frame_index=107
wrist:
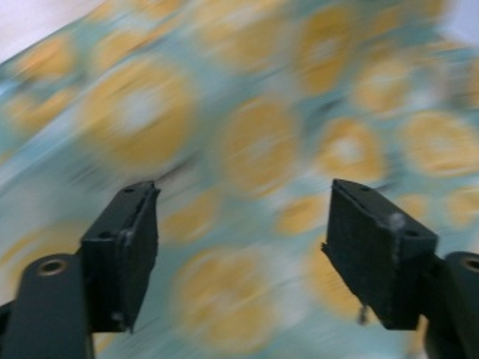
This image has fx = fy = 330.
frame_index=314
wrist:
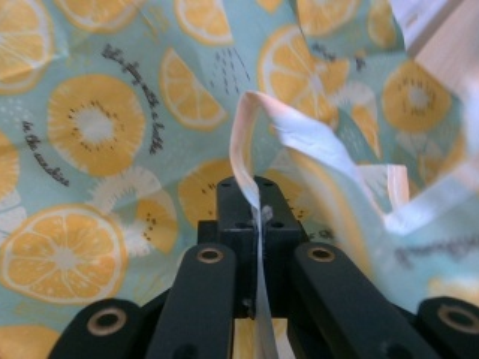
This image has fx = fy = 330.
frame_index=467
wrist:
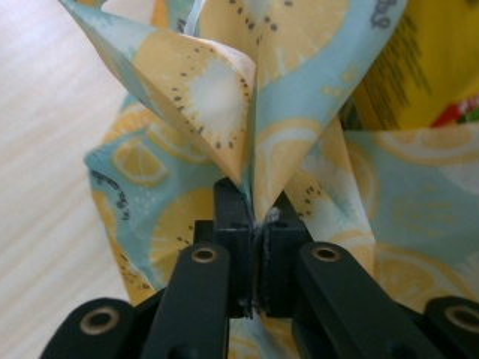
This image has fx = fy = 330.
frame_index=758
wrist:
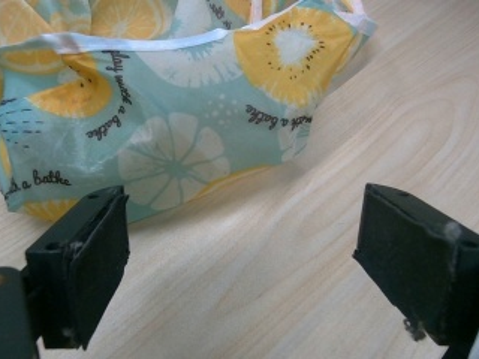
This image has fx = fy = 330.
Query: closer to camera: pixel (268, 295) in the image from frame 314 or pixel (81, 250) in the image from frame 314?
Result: pixel (268, 295) in the image from frame 314
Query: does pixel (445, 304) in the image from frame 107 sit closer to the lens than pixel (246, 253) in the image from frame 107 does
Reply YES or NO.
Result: YES
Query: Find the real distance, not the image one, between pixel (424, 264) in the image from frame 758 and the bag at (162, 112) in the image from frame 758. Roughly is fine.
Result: 88 mm
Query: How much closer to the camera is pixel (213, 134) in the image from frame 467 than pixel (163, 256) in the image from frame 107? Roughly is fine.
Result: 86 mm
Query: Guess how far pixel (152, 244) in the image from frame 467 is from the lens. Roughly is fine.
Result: 157 mm
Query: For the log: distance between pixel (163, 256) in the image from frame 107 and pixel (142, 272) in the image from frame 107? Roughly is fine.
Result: 98 mm
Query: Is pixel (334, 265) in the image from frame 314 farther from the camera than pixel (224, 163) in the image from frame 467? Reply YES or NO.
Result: NO
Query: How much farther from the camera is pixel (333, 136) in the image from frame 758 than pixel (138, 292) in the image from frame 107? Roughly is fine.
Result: 90 mm
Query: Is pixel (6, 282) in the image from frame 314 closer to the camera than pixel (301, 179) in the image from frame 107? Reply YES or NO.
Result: YES
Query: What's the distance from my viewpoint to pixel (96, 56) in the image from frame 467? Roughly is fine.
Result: 216 mm
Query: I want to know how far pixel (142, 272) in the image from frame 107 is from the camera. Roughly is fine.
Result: 84 mm
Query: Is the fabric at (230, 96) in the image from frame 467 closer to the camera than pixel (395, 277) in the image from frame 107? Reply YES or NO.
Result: NO
